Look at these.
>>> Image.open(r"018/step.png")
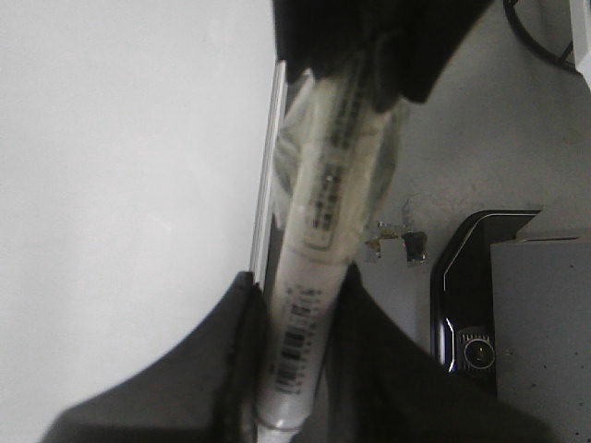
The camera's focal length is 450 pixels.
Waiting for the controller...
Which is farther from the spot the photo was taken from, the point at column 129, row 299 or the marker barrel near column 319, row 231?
the point at column 129, row 299

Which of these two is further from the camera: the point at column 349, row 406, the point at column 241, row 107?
the point at column 241, row 107

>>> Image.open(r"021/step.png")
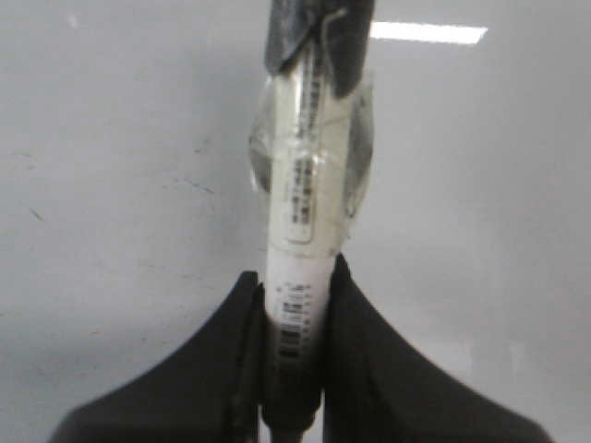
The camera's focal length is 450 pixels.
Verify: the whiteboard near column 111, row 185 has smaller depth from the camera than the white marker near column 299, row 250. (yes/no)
no

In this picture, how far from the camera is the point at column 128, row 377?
7.1 inches

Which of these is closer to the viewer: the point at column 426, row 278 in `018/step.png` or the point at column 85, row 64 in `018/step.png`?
the point at column 85, row 64 in `018/step.png`

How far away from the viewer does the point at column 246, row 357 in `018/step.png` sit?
3.4 inches

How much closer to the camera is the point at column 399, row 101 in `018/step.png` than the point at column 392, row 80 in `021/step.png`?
2.3 inches

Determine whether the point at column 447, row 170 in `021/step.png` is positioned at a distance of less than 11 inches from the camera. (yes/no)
yes

